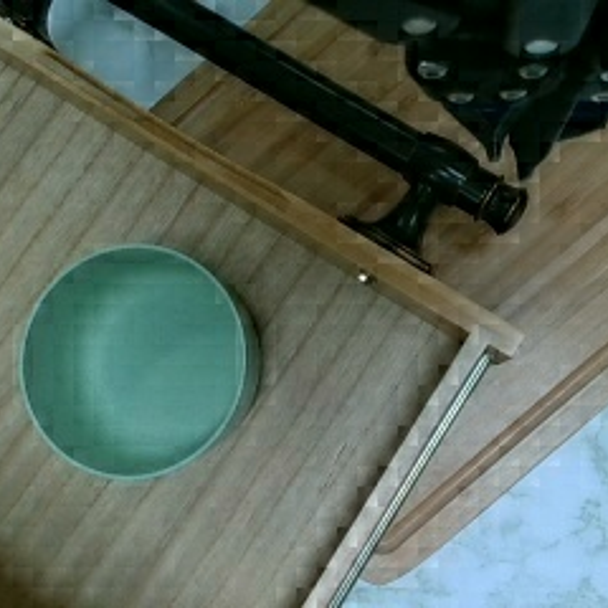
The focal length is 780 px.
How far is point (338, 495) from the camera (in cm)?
41.1
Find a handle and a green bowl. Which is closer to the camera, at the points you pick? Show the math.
Handle: pixel (317, 97), depth ≈ 37.8 cm
Green bowl: pixel (138, 363), depth ≈ 42.4 cm
Comparison: 37.8 < 42.4
Closer: handle
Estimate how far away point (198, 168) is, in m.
0.364
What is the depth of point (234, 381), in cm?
41.9
